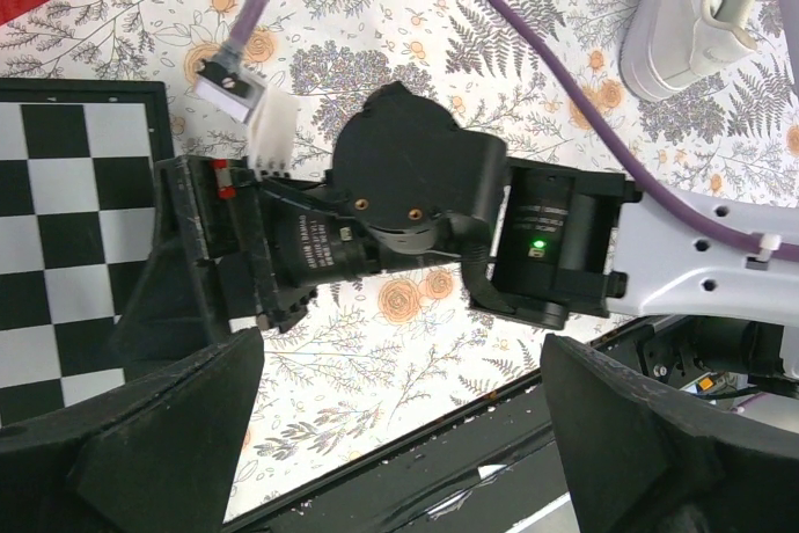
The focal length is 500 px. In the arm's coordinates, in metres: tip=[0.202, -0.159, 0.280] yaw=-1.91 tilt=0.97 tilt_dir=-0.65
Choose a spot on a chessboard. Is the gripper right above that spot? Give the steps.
Chessboard: at (39, 151)
Going straight down, the gripper lands at: (271, 317)
Error right in the image ≈ -0.152 m
Error up in the image ≈ 0.111 m
Image right, in the arm's axes = (cos(yaw), sin(yaw)) = (cos(-1.91), sin(-1.91)) = (-0.333, -0.943)
Image up, in the arm's axes = (-sin(yaw), cos(yaw)) = (0.943, -0.333)
Move = error right · image right + error up · image up = -0.152 · (-0.333, -0.943) + 0.111 · (0.943, -0.333) = (0.155, 0.106) m
Target = tip + move = (0.202, -0.159) + (0.155, 0.106) = (0.357, -0.053) m
Distance to move = √(0.155² + 0.106²) = 0.188 m
Lined up (within 0.02 m)? 0.188 ≥ 0.02, so no
